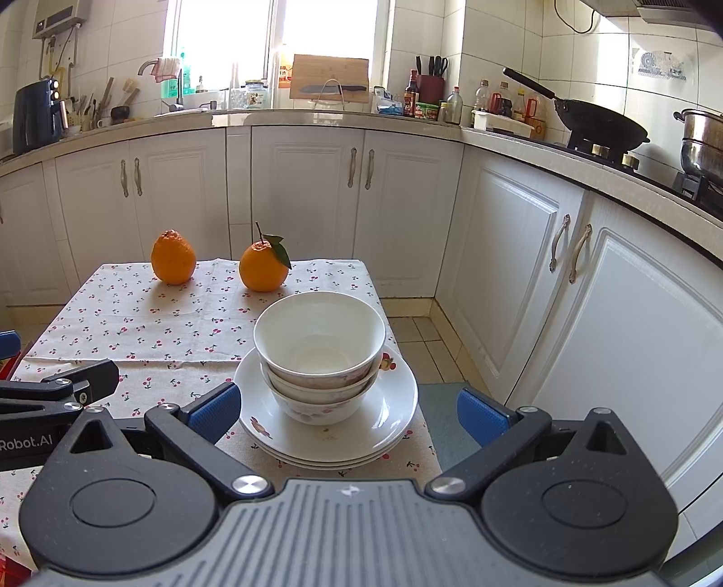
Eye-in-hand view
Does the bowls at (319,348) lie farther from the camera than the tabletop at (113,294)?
No.
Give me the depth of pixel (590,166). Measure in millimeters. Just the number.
519
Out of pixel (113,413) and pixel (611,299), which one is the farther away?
pixel (611,299)
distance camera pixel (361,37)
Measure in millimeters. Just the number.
1277
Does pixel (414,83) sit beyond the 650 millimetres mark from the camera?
Yes.
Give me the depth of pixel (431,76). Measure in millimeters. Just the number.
1270
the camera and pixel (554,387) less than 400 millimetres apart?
No.
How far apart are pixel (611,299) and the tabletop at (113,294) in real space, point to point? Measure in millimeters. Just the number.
959
